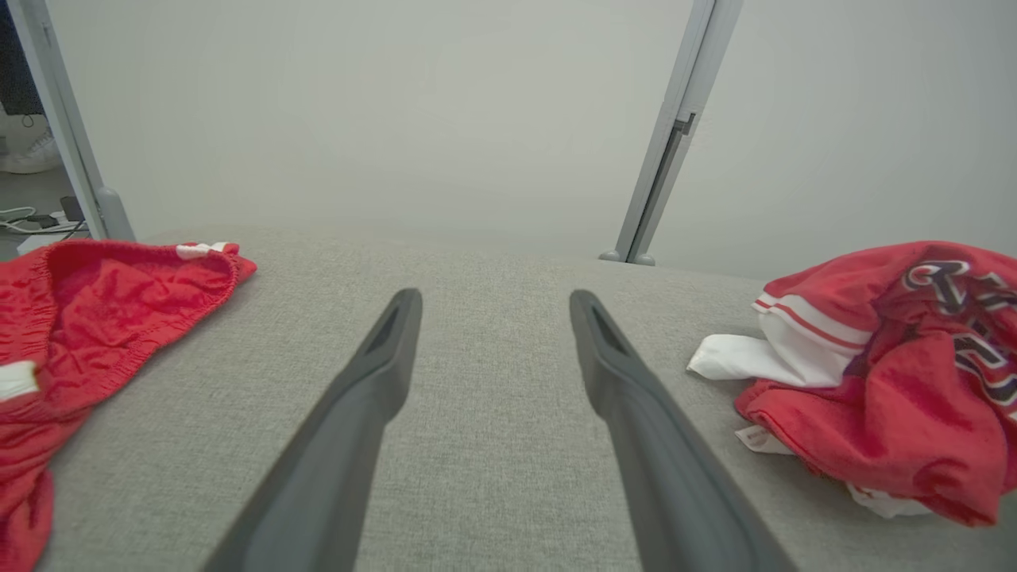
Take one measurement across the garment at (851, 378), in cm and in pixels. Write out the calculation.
Real size ≈ 14.0 cm
Opposite edges: (851, 253), (851, 498)
Size in the image = 498 - 253 = 245 px
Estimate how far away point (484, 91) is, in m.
0.601
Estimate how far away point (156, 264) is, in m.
0.273
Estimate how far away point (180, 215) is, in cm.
71.8
